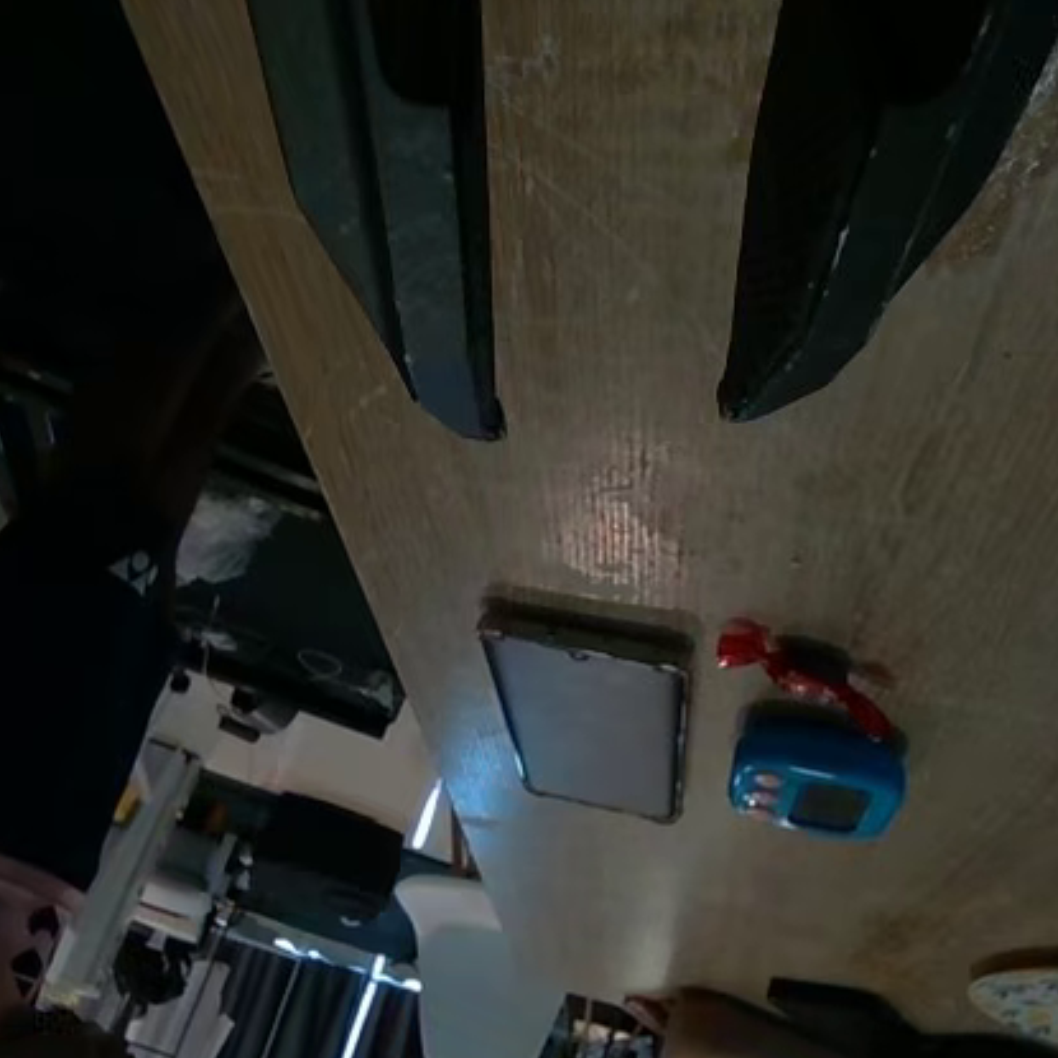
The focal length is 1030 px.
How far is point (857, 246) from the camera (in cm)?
7.6
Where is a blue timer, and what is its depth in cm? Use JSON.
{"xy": [814, 776], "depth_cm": 34.7}
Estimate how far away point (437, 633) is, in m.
0.37
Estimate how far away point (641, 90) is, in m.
0.17
